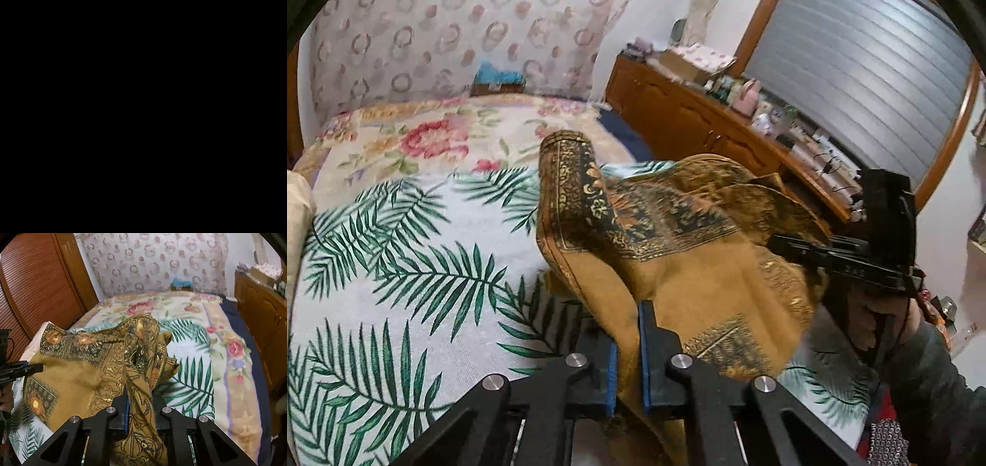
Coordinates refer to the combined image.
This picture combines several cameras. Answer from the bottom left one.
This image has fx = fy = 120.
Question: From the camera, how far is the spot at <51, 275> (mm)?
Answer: Depth: 751 millimetres.

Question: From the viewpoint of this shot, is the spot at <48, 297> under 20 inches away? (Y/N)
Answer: N

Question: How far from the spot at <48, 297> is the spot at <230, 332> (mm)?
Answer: Roughly 1464 millimetres.

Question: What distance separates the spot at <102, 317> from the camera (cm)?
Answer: It's 104.8 centimetres away.

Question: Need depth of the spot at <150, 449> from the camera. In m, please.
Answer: It's about 0.060 metres away.

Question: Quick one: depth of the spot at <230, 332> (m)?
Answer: Somewhere near 0.615 metres.

